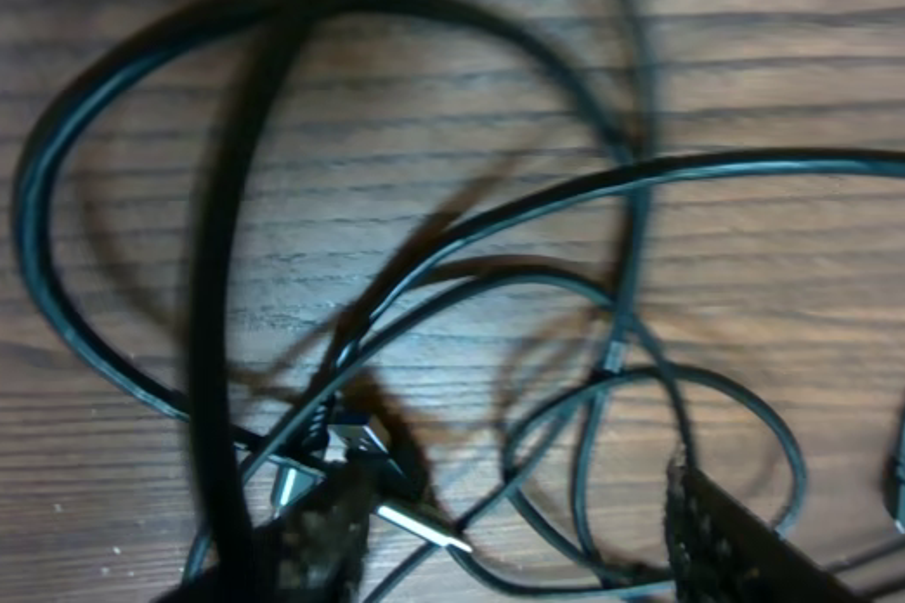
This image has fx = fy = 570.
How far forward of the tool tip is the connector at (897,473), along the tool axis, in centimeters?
9.6
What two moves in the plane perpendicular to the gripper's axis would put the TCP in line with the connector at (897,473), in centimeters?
right by 14.8, then down by 9.0
